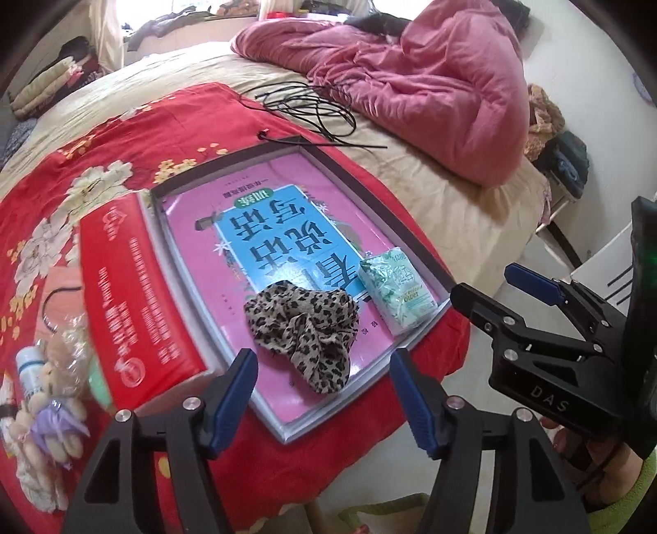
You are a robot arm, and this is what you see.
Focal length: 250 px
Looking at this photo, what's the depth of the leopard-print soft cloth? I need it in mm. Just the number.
193
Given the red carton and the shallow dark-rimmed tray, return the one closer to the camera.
red carton
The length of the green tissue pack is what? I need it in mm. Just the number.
78
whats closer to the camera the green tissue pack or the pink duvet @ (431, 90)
green tissue pack
